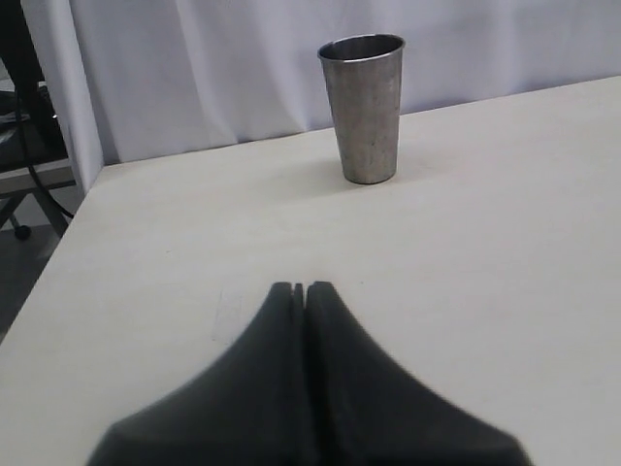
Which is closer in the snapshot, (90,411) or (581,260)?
(90,411)

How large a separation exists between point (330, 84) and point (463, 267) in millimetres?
222

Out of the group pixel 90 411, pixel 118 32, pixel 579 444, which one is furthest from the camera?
pixel 118 32

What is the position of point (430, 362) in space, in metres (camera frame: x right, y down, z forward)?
(0.082, 0.103, 0.326)

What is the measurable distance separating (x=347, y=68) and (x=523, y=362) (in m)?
0.293

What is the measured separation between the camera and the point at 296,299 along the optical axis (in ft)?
0.343

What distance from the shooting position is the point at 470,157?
55.6 cm

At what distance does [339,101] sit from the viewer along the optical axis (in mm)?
488

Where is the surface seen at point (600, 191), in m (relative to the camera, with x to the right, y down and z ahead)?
(0.279, -0.019, 0.462)

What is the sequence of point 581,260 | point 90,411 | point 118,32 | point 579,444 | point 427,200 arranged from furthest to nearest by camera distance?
point 118,32 → point 427,200 → point 581,260 → point 90,411 → point 579,444

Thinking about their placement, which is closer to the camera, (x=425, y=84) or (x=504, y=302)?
(x=504, y=302)

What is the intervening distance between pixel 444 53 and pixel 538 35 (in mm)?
129

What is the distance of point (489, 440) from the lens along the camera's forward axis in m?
0.054

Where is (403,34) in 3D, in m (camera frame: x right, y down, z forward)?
(0.125, -0.235, 0.638)

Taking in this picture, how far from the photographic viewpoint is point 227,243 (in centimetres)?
48.2

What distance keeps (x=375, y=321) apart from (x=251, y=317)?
0.329ft

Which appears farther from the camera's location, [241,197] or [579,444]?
[241,197]

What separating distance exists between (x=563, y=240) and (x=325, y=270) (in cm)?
20.5

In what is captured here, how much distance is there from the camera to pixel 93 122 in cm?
64.8

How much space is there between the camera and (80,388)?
35.2cm

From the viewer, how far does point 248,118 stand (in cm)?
66.7

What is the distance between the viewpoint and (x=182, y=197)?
1.896 ft

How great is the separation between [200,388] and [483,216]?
0.428 meters
